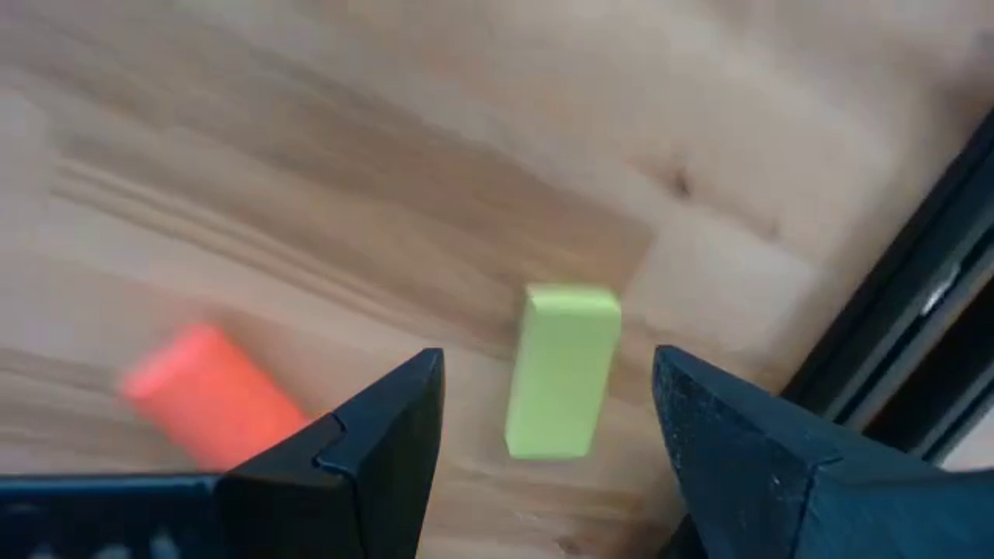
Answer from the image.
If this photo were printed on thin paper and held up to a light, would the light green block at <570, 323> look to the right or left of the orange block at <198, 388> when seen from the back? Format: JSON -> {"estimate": "left"}
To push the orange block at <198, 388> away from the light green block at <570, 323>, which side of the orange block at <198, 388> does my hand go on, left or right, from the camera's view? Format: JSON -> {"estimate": "right"}
